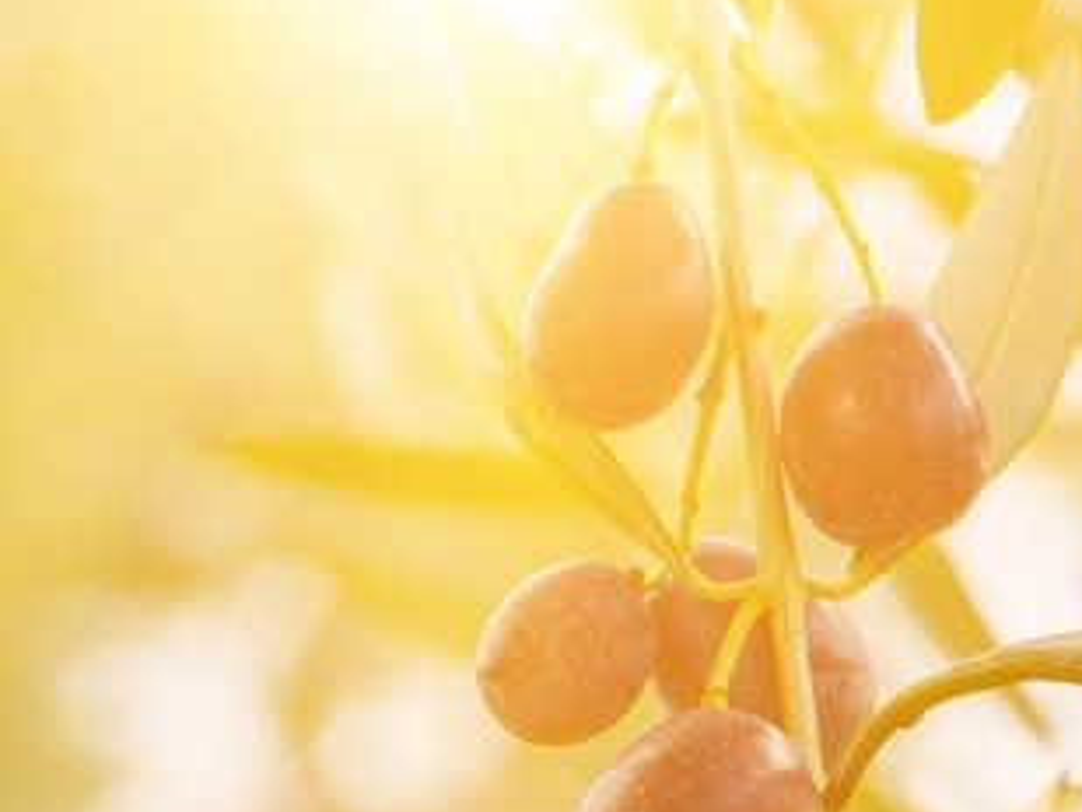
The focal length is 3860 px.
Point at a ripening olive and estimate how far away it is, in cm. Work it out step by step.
Location: (880, 428)
Edges: (863, 306), (898, 540)
Span in the image = sqrt((898 - 863)^2 + (540 - 306)^2) = 237 px
Physical span: about 2.1 cm
Depth = focal length * physical span / span in the image = 3860 * 2.1 / 237 = 34.2 cm
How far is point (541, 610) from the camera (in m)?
0.355
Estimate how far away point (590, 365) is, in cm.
34.5
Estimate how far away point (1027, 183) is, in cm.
37.9
